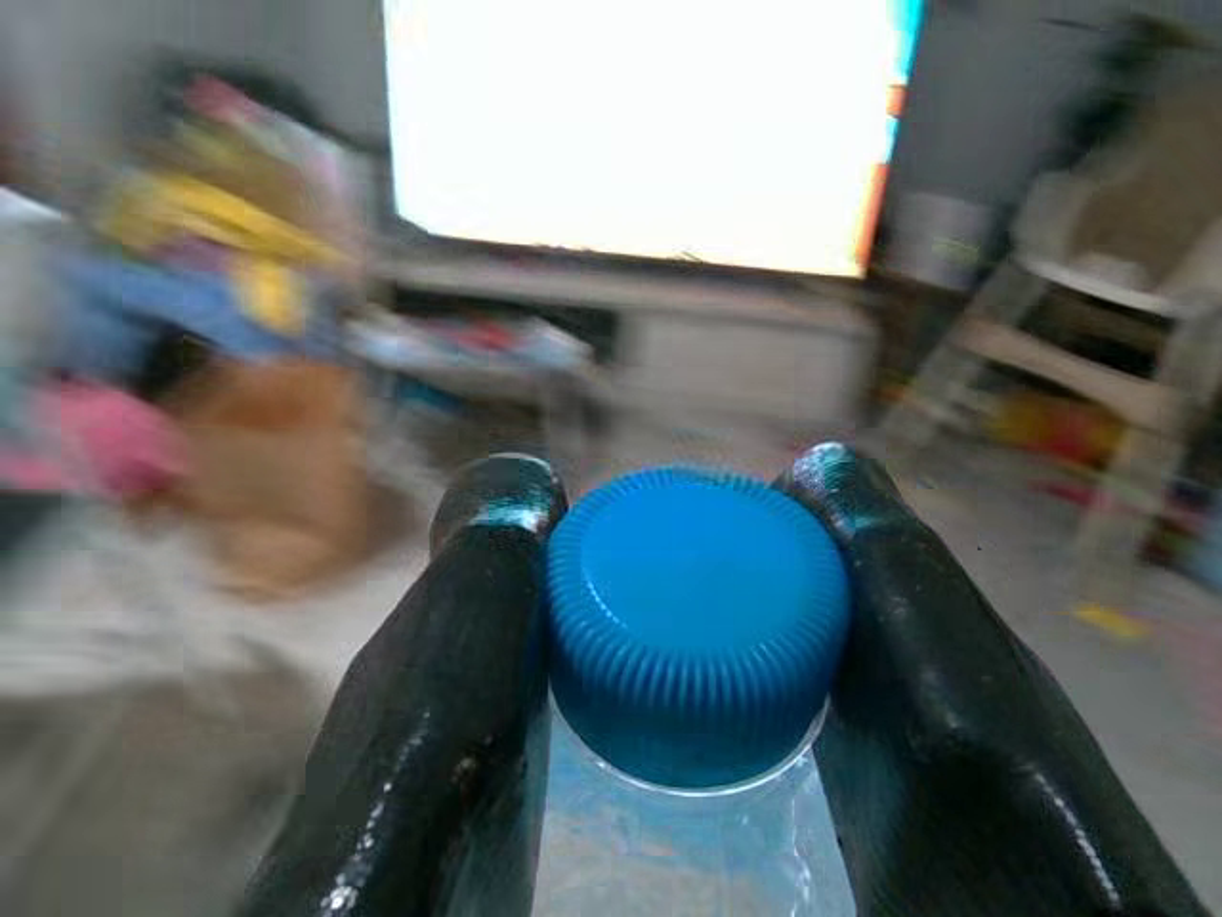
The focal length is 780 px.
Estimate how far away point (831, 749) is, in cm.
7.7
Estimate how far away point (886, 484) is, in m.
0.089
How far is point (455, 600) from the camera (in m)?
0.066
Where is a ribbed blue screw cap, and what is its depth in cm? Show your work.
Position in the image: (695, 627)
Opposite edges: (550, 629), (846, 629)
Size in the image = 846 - 550 = 296 px
Real size ≈ 2.7 cm
Depth = focal length × real size / size in the image = 780 × 2.7 / 296 = 7.1 cm
